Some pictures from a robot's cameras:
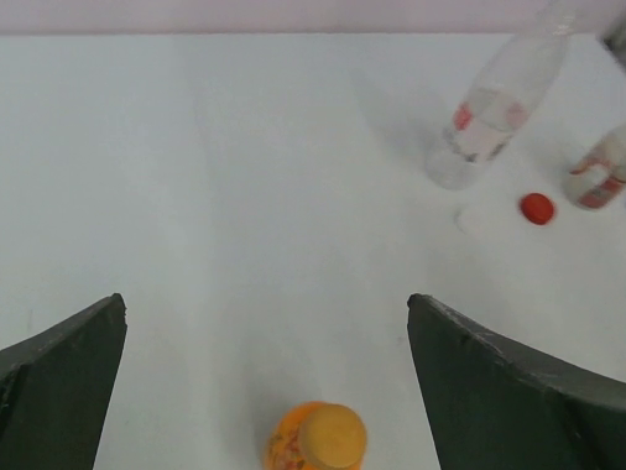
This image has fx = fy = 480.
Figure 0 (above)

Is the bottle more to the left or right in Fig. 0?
right
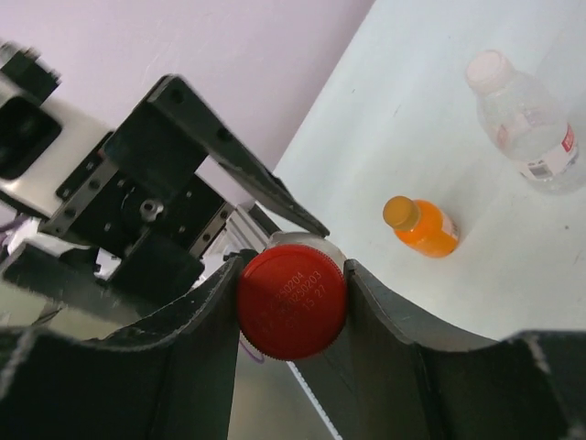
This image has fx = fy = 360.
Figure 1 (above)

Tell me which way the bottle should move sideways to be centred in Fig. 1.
left
